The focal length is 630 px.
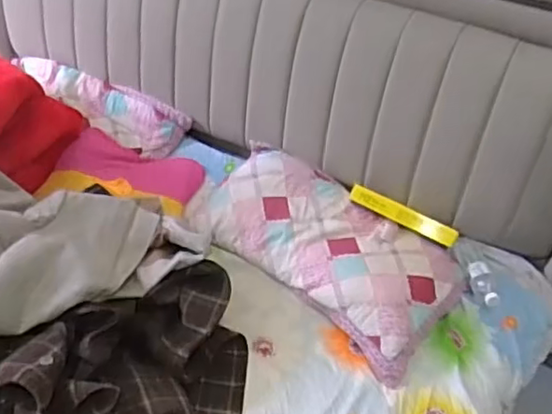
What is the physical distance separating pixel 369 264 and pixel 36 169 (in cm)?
88.9

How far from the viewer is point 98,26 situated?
1836mm

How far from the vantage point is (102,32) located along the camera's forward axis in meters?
1.845

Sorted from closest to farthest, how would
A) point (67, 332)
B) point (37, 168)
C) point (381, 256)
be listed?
point (67, 332) < point (381, 256) < point (37, 168)

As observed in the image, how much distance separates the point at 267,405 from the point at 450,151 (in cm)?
74.5

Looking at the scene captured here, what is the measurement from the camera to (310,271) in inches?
56.59

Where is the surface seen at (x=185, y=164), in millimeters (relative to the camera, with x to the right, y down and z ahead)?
(-256, -121, 1759)

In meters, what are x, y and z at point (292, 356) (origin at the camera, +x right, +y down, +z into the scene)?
(0.035, 0.317, 1.328)

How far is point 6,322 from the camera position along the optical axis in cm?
118.1

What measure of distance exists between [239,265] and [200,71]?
0.589 metres

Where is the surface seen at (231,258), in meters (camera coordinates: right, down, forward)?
(-0.109, 0.125, 1.518)

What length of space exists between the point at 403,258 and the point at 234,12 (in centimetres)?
76.0

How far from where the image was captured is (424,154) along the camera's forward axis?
1561mm

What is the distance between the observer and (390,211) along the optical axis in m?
1.534

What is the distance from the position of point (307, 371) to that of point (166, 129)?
86.7 centimetres

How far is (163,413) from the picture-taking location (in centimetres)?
114.2

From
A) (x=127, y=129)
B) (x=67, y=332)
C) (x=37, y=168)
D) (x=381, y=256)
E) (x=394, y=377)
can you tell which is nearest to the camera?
(x=67, y=332)

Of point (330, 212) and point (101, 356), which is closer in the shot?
point (101, 356)

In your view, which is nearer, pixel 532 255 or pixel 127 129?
pixel 532 255

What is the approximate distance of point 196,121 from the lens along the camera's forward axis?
1815mm

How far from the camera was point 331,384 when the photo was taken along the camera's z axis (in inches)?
50.03

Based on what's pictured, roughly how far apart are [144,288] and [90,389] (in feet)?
0.887
